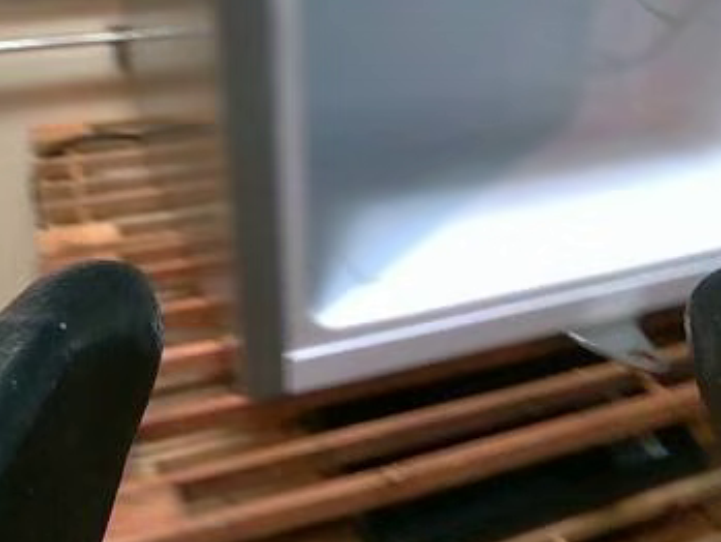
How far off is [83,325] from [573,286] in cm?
41.2

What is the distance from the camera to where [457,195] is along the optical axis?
54.4 cm

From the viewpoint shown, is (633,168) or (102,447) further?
(633,168)

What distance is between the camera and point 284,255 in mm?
382

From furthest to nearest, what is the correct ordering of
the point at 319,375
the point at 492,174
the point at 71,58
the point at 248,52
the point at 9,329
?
the point at 71,58, the point at 492,174, the point at 319,375, the point at 248,52, the point at 9,329

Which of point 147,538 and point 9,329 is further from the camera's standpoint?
point 147,538

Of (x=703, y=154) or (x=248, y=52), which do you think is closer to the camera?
(x=248, y=52)

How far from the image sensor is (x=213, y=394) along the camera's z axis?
17.16 inches

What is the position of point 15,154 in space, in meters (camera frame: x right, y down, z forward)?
(-0.312, -0.105, 0.743)

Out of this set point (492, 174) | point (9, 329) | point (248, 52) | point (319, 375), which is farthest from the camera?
point (492, 174)

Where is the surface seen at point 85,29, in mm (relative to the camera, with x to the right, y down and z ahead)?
(-239, -209, 711)

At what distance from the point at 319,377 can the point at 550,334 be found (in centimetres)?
13.7

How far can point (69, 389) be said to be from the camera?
74 millimetres

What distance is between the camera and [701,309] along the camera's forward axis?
0.101 meters

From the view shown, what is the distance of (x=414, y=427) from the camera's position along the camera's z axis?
16.35 inches

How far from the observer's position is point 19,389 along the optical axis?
0.068 m

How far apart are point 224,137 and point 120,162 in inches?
14.44

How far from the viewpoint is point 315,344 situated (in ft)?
1.369

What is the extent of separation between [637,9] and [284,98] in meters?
0.392

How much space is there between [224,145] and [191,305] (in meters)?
0.157

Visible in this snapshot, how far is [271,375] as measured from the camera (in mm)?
413

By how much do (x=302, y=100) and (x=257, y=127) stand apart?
2.3 centimetres

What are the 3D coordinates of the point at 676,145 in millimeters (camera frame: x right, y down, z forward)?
(231, -92, 610)
